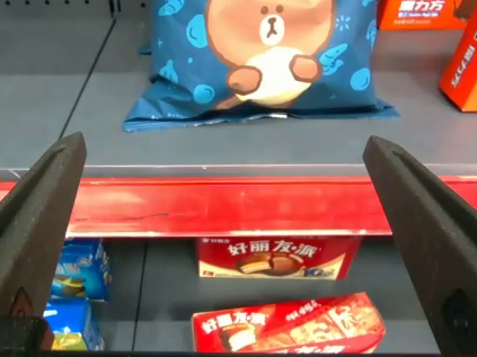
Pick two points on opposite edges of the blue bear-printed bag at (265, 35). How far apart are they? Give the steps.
True size ~ 15.3 cm
Edges: (152, 42), (376, 29)
Size in the image = sqrt((376 - 152)**2 + (42 - 29)**2) = 224 px
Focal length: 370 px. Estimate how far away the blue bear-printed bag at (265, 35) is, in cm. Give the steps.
Distance from the camera = focal length * true size / size in the image = 370 * 15.3 / 224 = 25.3 cm
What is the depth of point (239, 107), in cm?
26.2
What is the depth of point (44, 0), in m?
0.46
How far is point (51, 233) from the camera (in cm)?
9.6
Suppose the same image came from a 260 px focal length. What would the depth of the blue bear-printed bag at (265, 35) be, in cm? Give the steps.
Distance from the camera = focal length * true size / size in the image = 260 * 15.3 / 224 = 17.8 cm
